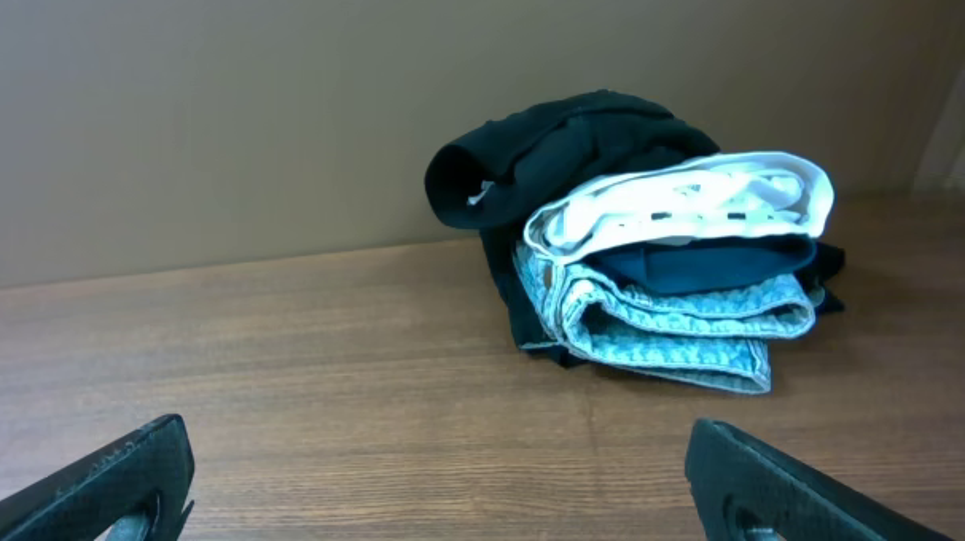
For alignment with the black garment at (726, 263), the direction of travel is right.
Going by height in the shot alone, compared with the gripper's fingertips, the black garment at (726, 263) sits higher.
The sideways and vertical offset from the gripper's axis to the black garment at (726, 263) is 7.3 inches to the right and 3.1 inches down.
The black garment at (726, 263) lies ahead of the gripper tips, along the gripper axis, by 9.6 inches.
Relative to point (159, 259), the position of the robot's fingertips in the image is lower.
